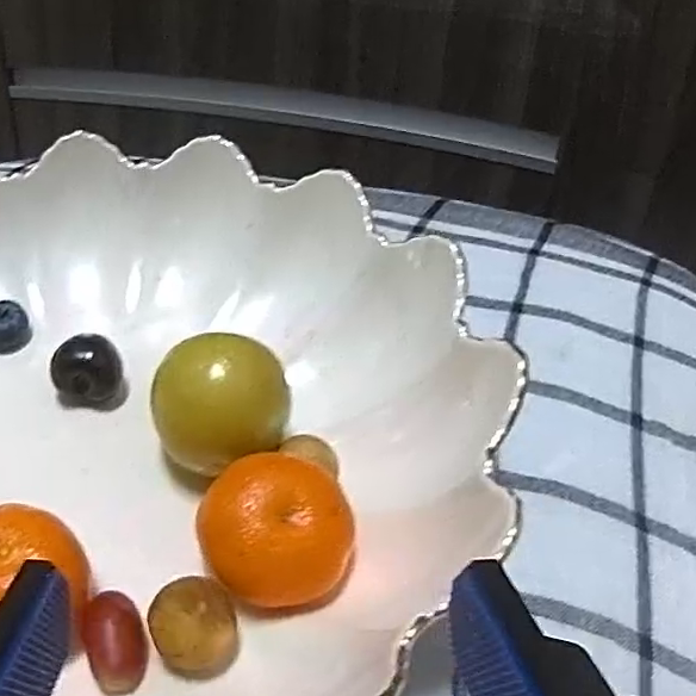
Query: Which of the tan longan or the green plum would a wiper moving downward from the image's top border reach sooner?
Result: The green plum
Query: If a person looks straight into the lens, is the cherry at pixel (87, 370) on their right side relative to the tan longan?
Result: Yes
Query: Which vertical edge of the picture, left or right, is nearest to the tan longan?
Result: Left
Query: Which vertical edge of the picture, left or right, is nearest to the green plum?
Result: Left
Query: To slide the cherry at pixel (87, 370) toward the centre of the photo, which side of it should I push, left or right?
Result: Left
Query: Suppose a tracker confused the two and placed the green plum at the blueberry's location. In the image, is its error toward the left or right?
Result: Left
